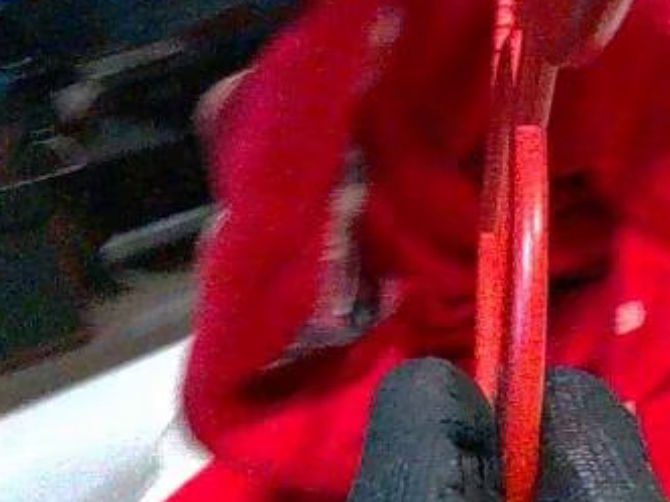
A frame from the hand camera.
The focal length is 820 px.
(1) Between the point at (356, 95) and the point at (618, 406), which is at greater depth? Answer in JSON.
Solution: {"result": "point at (356, 95)"}
(2) Which of these two is further from the camera: the point at (73, 408), the point at (247, 305)? Answer in JSON.
Solution: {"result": "point at (73, 408)"}
(3) is the point at (529, 375) closer than 20 centimeters to the camera
Answer in JSON.
Solution: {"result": true}
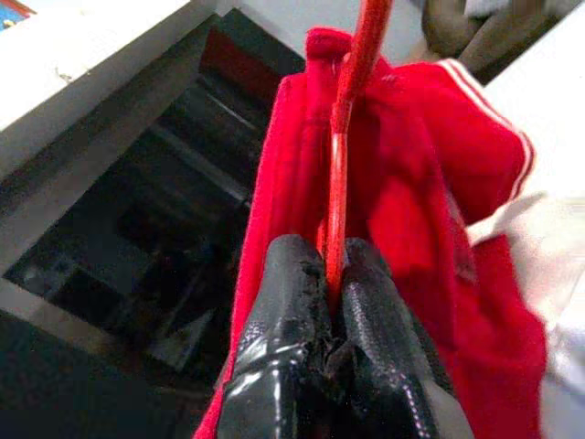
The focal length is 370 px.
(4) Which of these two is further from the camera: the point at (271, 295), the point at (265, 182)? Answer in JSON.
Solution: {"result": "point at (265, 182)"}
(5) is the point at (258, 215) closer than 20 centimeters to the camera
Answer in JSON.
Solution: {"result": true}
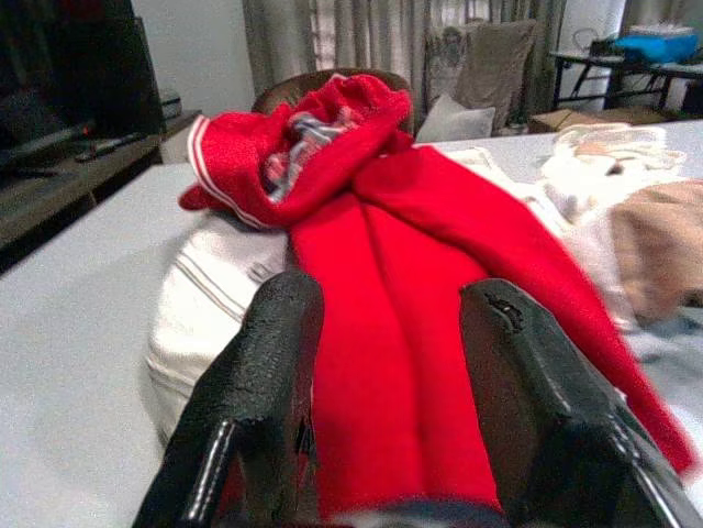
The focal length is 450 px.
(6) Which of these two is further from the camera: the point at (411, 475), the point at (622, 354)? Answer in JSON.
Solution: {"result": "point at (622, 354)"}
(7) is the point at (290, 118) closer than 20 centimeters to the camera
Answer in JSON.
Solution: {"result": false}
